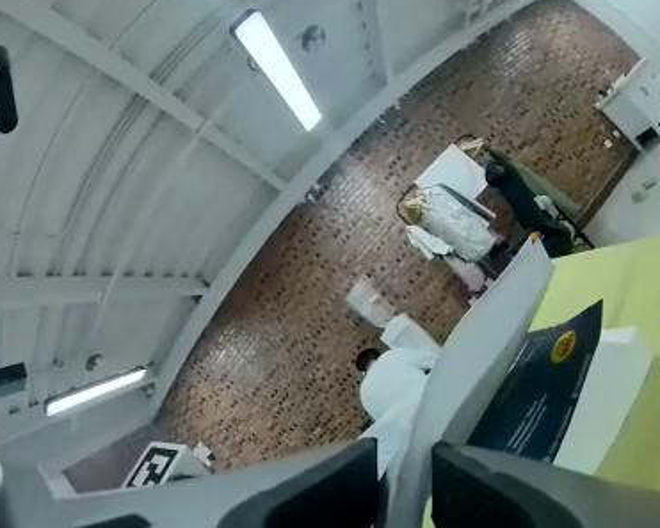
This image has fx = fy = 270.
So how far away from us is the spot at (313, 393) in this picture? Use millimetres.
2861
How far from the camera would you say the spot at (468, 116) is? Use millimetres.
2667
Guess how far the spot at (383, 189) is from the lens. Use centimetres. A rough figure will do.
285
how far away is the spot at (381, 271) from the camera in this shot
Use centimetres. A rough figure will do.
276
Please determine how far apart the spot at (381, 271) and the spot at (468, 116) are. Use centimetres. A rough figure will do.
203
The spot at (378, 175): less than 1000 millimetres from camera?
no
